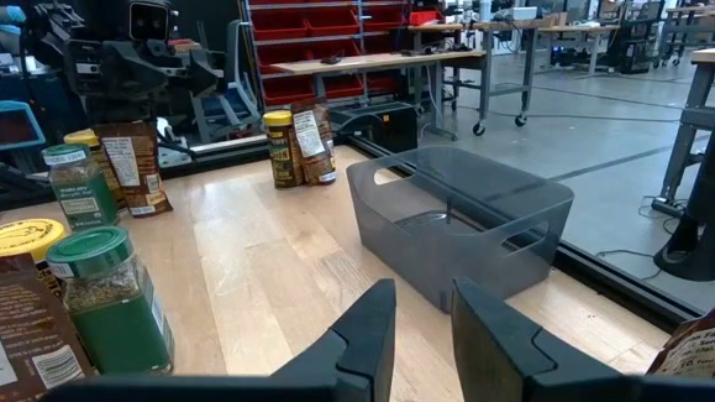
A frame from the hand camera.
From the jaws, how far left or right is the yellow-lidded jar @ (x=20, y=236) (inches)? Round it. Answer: It comes to 10 inches to the left.
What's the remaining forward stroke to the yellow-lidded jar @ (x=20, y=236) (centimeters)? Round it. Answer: 14 centimeters along the approach axis.
